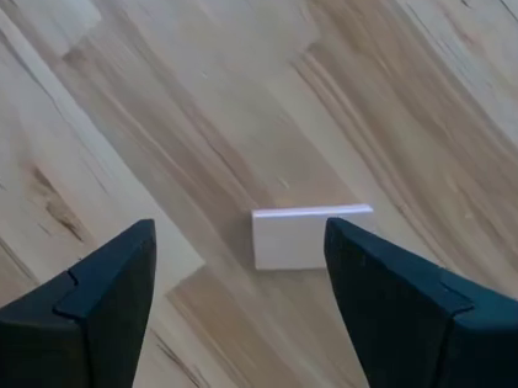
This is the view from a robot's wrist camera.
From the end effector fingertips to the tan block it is 11.2 cm.
